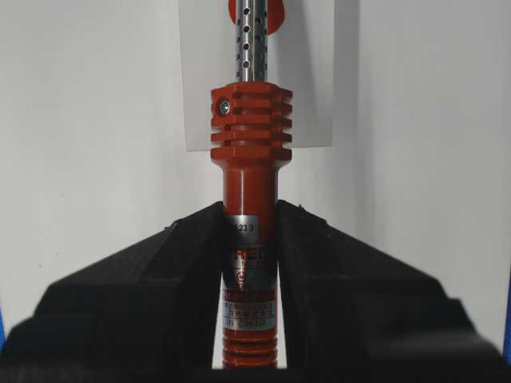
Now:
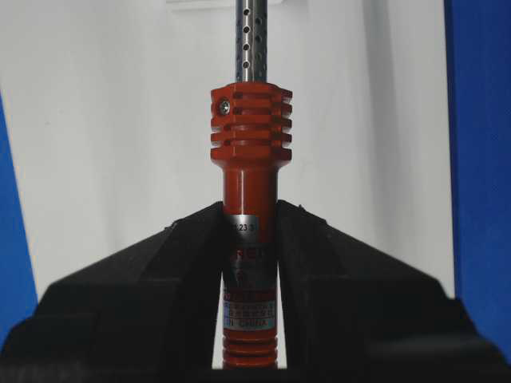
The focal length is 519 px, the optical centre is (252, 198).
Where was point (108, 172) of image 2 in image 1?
hidden
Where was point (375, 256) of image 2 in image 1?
on the gripper
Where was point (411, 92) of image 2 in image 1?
[469, 245]
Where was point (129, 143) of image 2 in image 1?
hidden
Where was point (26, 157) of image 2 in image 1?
[14, 299]
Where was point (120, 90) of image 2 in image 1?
[124, 231]
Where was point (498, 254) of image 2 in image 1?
out of view
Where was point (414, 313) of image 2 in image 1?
on the gripper
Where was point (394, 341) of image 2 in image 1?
on the gripper
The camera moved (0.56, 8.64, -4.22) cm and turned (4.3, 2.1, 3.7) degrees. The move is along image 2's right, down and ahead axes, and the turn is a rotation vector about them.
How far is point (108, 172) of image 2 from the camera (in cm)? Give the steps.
Same point in image 1: hidden, so can't triangulate
Depth ≈ 26.1 cm
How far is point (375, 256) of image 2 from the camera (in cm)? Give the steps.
Same point in image 1: it moves with the camera, so can't triangulate
Depth ≈ 9.7 cm
